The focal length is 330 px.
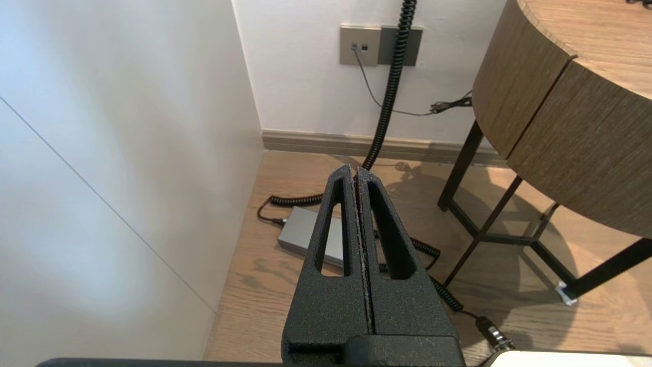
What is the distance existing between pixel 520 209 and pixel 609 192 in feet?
1.790

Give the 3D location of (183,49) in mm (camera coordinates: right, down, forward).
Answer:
(-219, -214, 504)

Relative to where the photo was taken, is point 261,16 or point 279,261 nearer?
point 261,16

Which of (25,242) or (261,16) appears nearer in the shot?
(25,242)

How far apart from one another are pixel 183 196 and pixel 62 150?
239 mm

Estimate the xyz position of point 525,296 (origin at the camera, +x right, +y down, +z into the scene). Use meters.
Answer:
(0.442, 0.238, 0.727)

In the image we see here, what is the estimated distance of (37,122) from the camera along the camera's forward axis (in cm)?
28.7

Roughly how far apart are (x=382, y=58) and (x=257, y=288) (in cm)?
58.4

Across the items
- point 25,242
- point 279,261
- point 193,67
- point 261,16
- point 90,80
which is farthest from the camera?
point 279,261

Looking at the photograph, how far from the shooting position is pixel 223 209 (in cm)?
72.7

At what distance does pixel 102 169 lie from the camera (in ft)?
1.200

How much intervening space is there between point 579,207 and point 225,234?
64.1 cm

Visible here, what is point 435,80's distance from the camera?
75.7 centimetres

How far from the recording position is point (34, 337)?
30.1 cm

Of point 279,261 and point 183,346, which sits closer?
point 183,346

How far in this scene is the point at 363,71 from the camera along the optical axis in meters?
0.757

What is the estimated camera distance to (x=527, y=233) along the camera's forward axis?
0.804 metres

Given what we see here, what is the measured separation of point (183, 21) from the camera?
497 millimetres

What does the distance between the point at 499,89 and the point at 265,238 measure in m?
0.612

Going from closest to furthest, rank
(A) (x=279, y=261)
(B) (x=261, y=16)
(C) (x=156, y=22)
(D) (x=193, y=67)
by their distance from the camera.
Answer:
(C) (x=156, y=22) < (D) (x=193, y=67) < (B) (x=261, y=16) < (A) (x=279, y=261)

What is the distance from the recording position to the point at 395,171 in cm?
94.4

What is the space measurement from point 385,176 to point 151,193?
0.630m

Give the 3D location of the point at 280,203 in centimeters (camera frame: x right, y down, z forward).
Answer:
(-12.0, 3.9, 88.4)
